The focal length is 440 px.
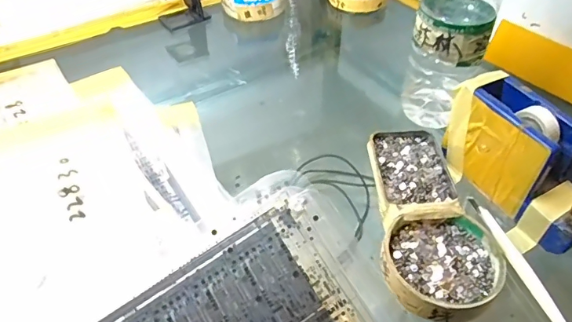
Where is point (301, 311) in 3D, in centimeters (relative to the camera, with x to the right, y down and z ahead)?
(0.9, 7.6, 22.6)

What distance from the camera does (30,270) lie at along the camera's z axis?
31.9 centimetres

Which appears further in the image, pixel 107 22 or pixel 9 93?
pixel 107 22

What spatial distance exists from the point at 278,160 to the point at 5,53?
0.520 m

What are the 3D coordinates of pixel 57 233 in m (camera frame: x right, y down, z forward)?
(-0.164, 0.052, 0.338)

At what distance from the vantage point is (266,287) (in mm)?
232

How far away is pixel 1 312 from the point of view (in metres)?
0.299

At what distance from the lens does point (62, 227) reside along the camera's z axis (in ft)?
1.121

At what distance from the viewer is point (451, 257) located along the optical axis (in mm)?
307

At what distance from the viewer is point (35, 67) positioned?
1.561 feet

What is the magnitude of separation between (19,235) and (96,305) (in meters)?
0.088

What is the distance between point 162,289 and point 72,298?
0.103 meters

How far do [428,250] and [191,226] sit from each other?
178 mm

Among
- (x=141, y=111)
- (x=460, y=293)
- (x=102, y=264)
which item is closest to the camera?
(x=460, y=293)

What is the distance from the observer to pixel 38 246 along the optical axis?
13.06 inches

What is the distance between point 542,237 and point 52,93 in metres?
0.459

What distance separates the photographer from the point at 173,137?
40.7 centimetres

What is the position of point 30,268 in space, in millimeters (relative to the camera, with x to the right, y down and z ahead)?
(-172, 73, 320)

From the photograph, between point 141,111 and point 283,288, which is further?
point 141,111

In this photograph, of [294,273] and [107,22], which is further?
[107,22]

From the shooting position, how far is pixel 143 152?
39.4 centimetres

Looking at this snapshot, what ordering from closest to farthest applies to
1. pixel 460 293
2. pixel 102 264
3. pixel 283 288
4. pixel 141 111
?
pixel 283 288, pixel 460 293, pixel 102 264, pixel 141 111

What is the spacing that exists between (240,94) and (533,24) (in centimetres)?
43.6
